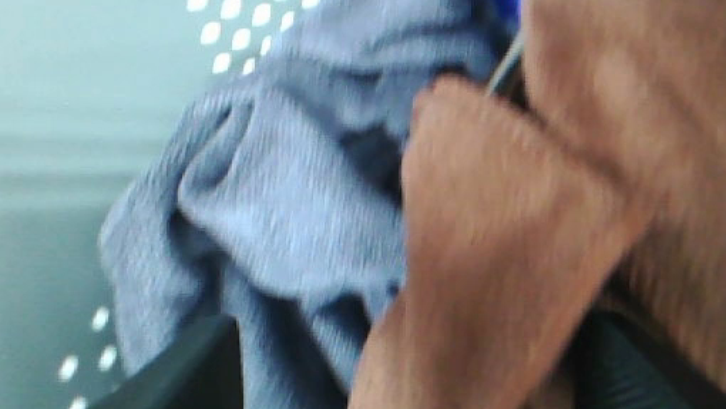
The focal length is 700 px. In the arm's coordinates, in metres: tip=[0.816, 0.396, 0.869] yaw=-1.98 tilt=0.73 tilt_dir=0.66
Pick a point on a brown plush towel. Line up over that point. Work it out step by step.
Brown plush towel: at (693, 153)
Spot straight below the gripper: (415, 361)
Offset right in the image ~ 0.037 m
Offset up in the image ~ 0.037 m
Image right, in the arm's axes = (cos(yaw), sin(yaw)) = (cos(-1.98), sin(-1.98)) = (-0.398, -0.917)
Image up, in the arm's axes = (-sin(yaw), cos(yaw)) = (0.917, -0.398)
Move = offset right * image right + offset up * image up = 0.037 * (-0.398, -0.917) + 0.037 * (0.917, -0.398) = (0.019, -0.049) m
Target = tip + move = (0.816, 0.396) + (0.019, -0.049) = (0.835, 0.347) m
Length of the move = sqrt(0.019**2 + (-0.049)**2) = 0.053 m
Already lined up (within 0.02 m)? 0.053 >= 0.02, so no
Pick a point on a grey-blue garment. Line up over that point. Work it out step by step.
Grey-blue garment: at (268, 225)
Spot straight below the gripper: (415, 361)
Offset right in the image ~ -0.056 m
Offset up in the image ~ 0.018 m
Image right, in the arm's axes = (cos(yaw), sin(yaw)) = (cos(-1.98), sin(-1.98)) = (-0.398, -0.917)
Image up, in the arm's axes = (-sin(yaw), cos(yaw)) = (0.917, -0.398)
Move = offset right * image right + offset up * image up = -0.056 * (-0.398, -0.917) + 0.018 * (0.917, -0.398) = (0.039, 0.044) m
Target = tip + move = (0.816, 0.396) + (0.039, 0.044) = (0.855, 0.440) m
Length of the move = sqrt(0.039**2 + 0.044**2) = 0.059 m
Already lined up (within 0.02 m)? 0.059 >= 0.02, so no
